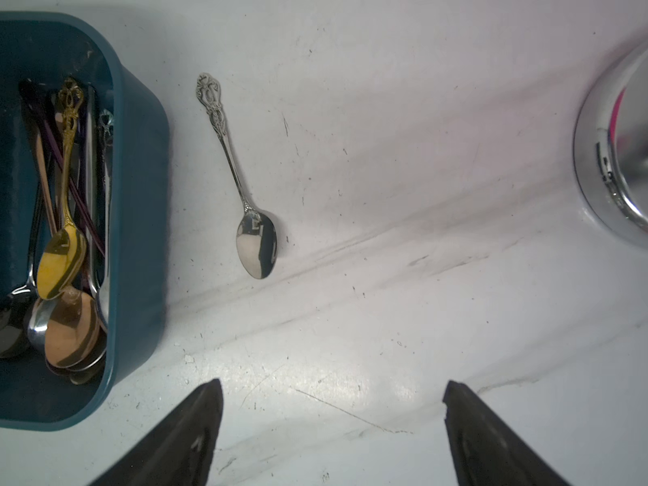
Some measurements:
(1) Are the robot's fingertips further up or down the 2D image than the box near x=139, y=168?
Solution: down
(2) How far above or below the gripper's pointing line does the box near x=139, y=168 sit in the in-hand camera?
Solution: up by 4.7 centimeters
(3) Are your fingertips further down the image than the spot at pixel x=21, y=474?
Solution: nope
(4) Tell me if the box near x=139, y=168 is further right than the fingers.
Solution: nope
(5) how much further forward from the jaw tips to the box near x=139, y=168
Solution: approx. 12.4 centimeters
